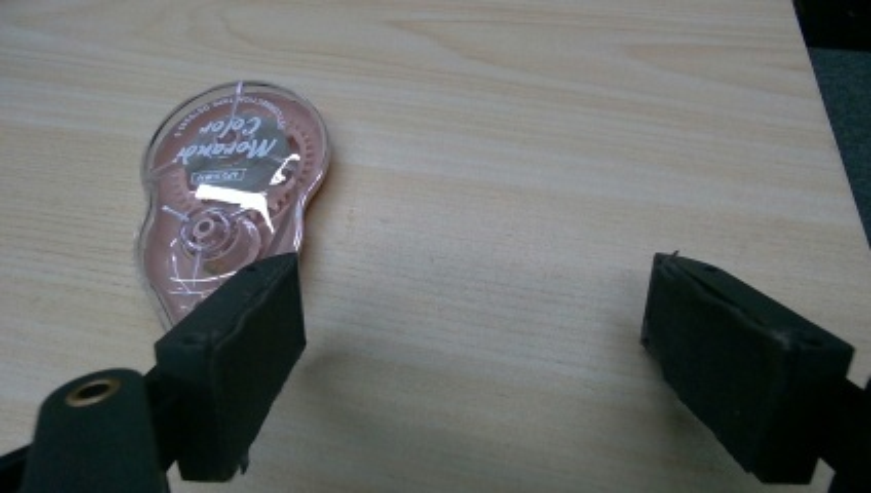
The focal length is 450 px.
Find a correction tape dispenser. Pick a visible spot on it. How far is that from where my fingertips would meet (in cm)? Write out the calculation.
Where the fingertips would meet: pixel (470, 272), depth ≈ 11.2 cm
Correction tape dispenser: pixel (237, 153), depth ≈ 12.0 cm
Ahead = object depth - fingertip depth = 12.0 - 11.2 = 0.8 cm
Right of the fingertips ≈ -6.2 cm
Down from the fingertips ≈ -3.2 cm
Straight-line distance = sqrt(ahead^2 + right^2 + down^2) = sqrt(0.8^2 + (-6.2)^2 + (-3.2)^2) = 7.0 cm
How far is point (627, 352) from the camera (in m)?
0.105
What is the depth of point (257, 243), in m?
0.111
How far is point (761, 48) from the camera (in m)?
0.155
